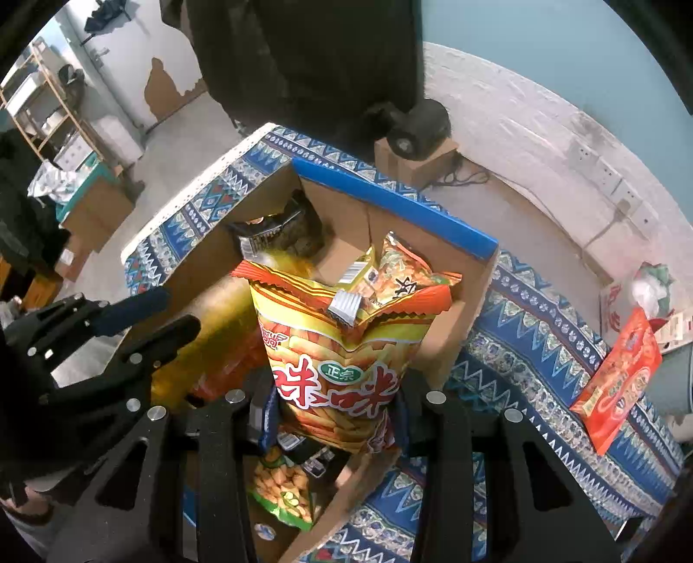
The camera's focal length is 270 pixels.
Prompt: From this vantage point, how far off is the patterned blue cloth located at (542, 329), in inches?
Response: 8.5

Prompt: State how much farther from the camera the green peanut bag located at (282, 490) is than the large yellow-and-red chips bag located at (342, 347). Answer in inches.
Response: 3.1

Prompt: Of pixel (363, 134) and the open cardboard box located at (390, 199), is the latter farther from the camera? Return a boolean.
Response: False

